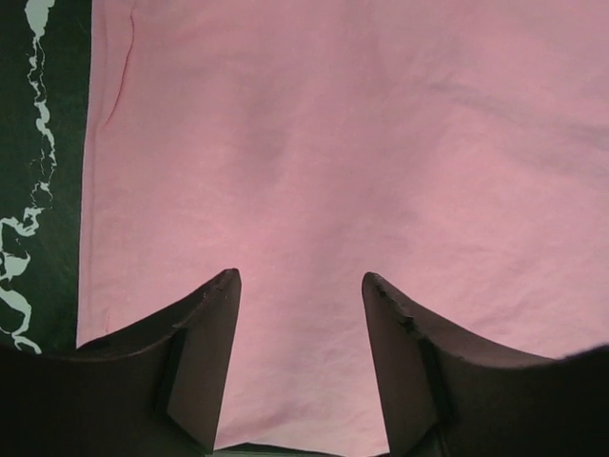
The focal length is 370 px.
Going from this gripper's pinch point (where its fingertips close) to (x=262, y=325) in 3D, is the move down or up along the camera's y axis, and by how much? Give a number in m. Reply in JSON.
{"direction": "down", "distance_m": 0.055}

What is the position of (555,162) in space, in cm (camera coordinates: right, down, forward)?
(19.6, -5.5, 28.8)

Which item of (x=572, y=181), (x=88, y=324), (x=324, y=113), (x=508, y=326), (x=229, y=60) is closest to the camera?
(x=229, y=60)

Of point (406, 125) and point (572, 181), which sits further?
point (572, 181)

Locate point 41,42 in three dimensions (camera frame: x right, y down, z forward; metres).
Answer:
(-0.145, -0.104, 0.202)

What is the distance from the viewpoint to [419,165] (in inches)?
10.57

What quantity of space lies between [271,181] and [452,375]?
0.21 meters

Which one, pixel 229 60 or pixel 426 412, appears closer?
pixel 426 412

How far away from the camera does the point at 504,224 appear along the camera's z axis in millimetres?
300

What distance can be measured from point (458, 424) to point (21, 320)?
0.983ft

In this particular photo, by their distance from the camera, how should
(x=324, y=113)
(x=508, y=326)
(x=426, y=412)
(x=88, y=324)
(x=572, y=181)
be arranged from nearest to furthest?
(x=426, y=412), (x=324, y=113), (x=88, y=324), (x=572, y=181), (x=508, y=326)

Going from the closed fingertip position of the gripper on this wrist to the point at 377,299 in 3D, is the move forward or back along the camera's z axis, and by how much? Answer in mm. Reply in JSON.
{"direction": "back", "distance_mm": 22}

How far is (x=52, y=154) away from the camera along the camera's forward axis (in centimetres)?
22.3

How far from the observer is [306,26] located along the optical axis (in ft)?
0.73

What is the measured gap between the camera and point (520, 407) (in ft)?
0.16

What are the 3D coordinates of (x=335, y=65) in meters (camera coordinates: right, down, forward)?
(0.019, -0.106, 0.234)

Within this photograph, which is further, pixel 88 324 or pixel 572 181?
pixel 572 181

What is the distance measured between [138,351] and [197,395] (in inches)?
1.41

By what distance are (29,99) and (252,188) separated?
0.452ft

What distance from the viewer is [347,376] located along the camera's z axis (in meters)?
0.33

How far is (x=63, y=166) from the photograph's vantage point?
226 mm

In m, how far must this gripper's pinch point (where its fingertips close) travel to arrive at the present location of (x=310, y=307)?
0.15

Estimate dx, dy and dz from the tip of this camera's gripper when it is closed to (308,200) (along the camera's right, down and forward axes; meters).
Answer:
(0.004, -0.042, 0.114)

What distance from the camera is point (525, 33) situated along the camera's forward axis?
24.8 centimetres

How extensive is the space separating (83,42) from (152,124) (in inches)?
2.15

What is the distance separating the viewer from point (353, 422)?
1.165 ft

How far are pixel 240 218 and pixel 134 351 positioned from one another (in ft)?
0.64
